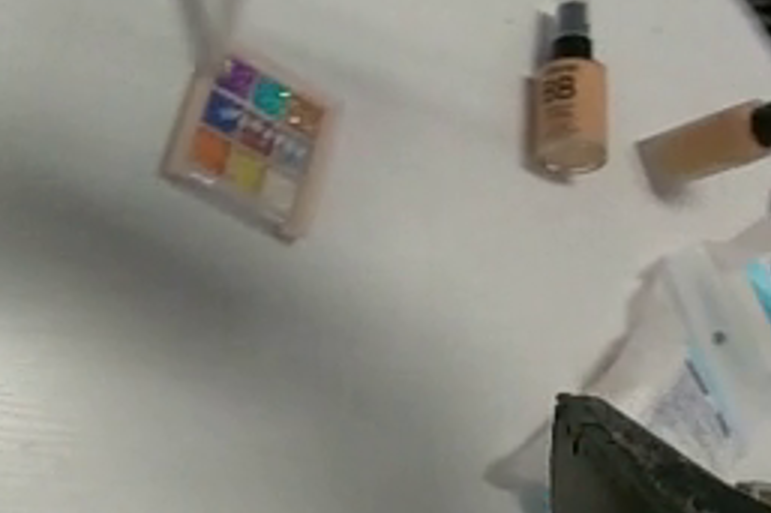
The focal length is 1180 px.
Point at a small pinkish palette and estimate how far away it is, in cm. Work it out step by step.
Pixel: (250, 139)
Opposite edges: (184, 102), (320, 174)
Apparent size = √((320 - 184)² + (174 - 102)²) = 154 px
Real size ≈ 7.1 cm
Depth = focal length × real size / apparent size = 1180 × 7.1 / 154 = 54.4 cm
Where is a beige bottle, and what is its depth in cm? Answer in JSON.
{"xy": [571, 88], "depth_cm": 62.3}
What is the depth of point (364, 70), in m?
0.570
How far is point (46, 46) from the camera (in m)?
0.478
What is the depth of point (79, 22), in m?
0.488
